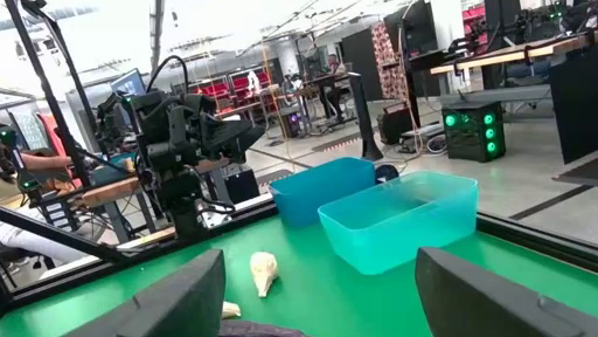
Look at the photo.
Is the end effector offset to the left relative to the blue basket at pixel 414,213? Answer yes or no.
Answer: yes
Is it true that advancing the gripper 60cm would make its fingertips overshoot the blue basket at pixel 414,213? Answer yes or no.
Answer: yes
